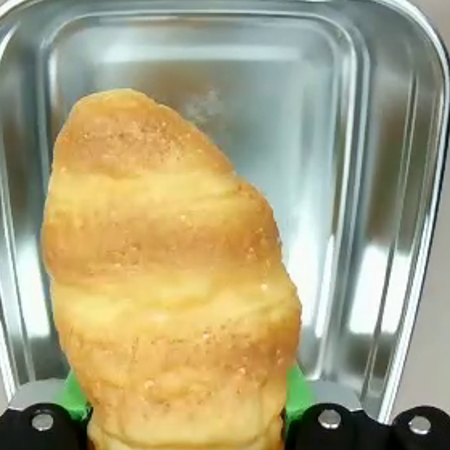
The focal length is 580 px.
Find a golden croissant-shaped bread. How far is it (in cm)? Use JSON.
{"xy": [171, 299], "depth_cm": 9.7}
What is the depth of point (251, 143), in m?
0.204
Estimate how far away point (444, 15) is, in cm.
18.6
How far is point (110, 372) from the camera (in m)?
0.096
